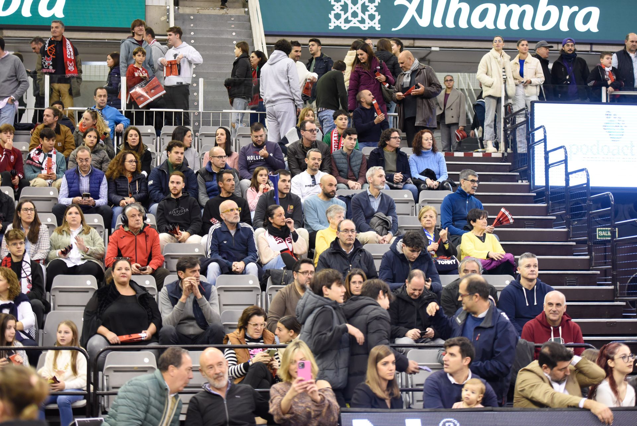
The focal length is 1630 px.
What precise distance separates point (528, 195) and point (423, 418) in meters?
12.8

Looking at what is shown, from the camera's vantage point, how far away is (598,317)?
62.3ft

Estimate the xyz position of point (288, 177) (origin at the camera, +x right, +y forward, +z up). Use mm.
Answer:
(-350, 18988, 412)

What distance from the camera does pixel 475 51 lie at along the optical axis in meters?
35.7

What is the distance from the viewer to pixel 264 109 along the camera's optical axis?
26670mm

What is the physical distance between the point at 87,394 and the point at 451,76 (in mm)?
15619

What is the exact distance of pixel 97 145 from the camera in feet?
70.1

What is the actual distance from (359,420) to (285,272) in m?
5.94

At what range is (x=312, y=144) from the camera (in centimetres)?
2187

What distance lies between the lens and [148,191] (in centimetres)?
2007

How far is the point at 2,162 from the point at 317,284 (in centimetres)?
928

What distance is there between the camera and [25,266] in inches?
629

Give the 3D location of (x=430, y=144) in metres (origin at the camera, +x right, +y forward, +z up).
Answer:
(1.53, 22.27, 0.94)

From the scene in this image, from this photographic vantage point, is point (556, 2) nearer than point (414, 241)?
No

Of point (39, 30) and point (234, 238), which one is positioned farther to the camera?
point (39, 30)

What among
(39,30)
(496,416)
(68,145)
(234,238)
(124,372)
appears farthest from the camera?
(39,30)

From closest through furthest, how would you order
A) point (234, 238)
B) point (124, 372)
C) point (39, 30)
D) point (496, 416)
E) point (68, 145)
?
1. point (496, 416)
2. point (124, 372)
3. point (234, 238)
4. point (68, 145)
5. point (39, 30)

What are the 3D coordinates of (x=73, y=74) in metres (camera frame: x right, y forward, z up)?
(-3.97, 26.31, 2.24)

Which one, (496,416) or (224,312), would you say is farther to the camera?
(224,312)

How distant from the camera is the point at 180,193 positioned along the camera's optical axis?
62.3ft

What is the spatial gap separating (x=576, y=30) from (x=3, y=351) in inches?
935

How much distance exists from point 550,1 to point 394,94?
10.5 meters

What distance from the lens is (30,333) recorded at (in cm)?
1466
